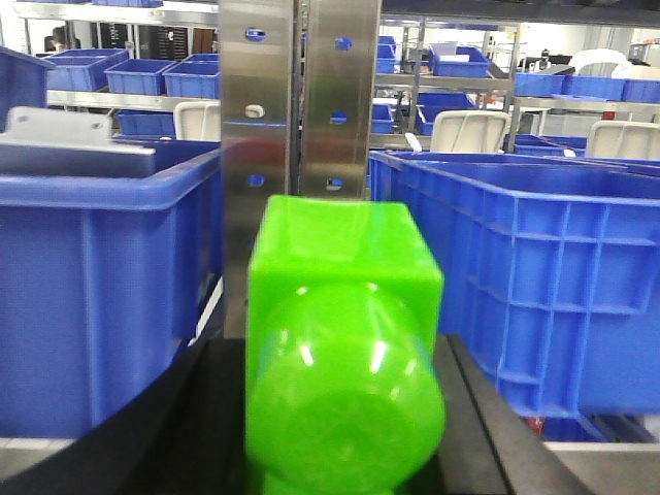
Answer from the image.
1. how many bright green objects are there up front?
just one
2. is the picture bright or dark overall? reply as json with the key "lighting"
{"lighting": "bright"}
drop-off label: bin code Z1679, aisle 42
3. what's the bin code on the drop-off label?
Z1679
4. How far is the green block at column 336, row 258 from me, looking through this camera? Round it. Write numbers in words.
nine centimetres
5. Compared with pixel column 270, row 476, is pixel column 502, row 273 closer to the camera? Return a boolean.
false
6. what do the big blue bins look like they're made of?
plastic
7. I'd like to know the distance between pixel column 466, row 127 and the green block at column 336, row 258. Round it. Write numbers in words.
two hundred twenty-one centimetres
